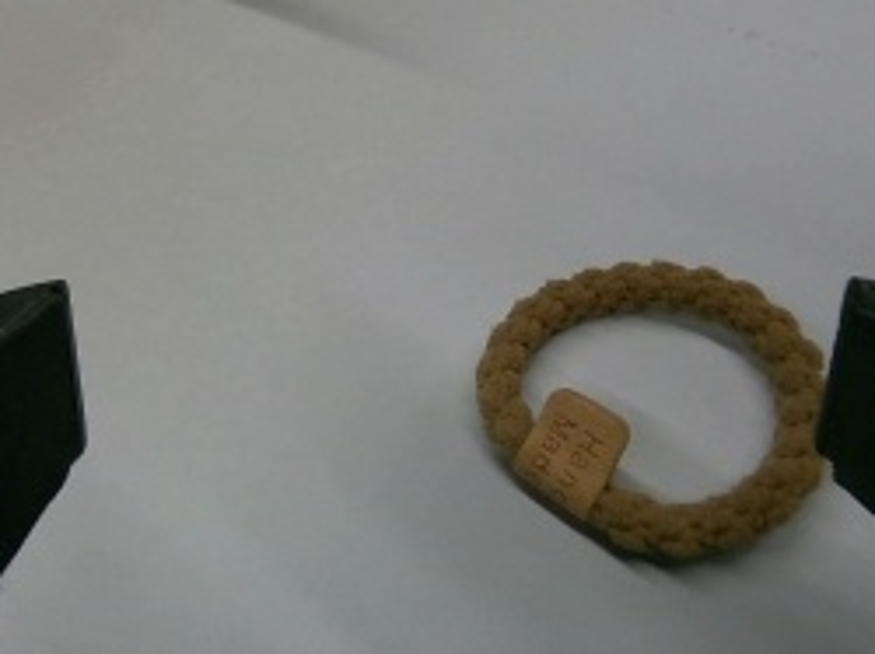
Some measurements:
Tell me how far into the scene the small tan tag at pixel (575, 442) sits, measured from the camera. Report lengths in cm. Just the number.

12.3

